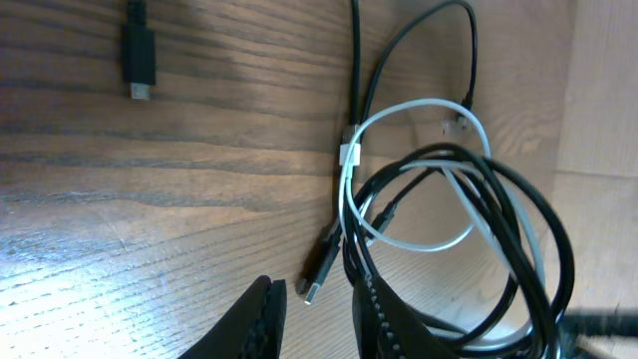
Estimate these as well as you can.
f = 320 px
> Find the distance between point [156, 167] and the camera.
Roughly 13.8 centimeters from the viewpoint.
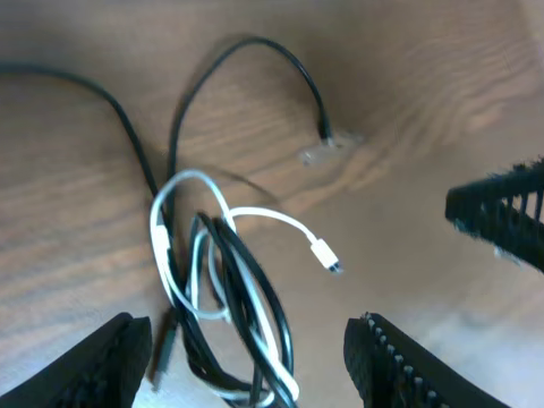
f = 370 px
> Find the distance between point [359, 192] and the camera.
Roughly 35.9 centimeters from the viewpoint.
